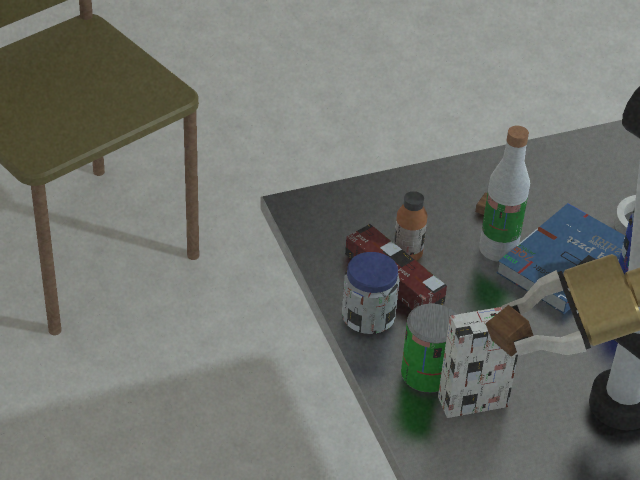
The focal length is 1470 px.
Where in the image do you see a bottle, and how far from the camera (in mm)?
(506,198), 2164 mm

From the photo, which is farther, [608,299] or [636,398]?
[636,398]

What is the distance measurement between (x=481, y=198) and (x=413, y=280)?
24.3cm

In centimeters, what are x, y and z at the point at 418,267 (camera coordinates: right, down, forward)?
(14.6, 4.1, 217.9)

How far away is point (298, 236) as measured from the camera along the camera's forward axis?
2.274 metres

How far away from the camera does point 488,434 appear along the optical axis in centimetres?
200.1

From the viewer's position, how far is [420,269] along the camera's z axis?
217.6 cm

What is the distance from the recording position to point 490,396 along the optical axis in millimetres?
2011

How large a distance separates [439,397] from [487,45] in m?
2.187

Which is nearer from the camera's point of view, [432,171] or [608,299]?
[608,299]

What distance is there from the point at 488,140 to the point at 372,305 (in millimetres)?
1755

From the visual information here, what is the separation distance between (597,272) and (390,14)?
102.07 inches

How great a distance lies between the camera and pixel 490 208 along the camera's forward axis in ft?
7.202

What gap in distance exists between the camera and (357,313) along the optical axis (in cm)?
209.9

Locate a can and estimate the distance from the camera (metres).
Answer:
(425,346), 1.985 metres

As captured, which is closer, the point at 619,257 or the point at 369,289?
the point at 369,289

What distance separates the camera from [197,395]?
3.099 metres

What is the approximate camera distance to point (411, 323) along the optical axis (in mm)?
1996

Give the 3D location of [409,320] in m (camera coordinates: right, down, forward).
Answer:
(0.122, 0.110, 2.001)
